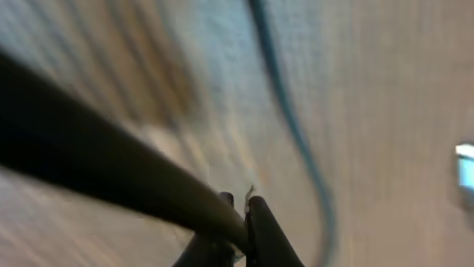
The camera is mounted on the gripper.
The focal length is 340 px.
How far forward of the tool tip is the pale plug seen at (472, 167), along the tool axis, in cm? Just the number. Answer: 11
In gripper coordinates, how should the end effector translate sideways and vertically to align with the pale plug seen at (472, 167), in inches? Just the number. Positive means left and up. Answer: [-6, -3]
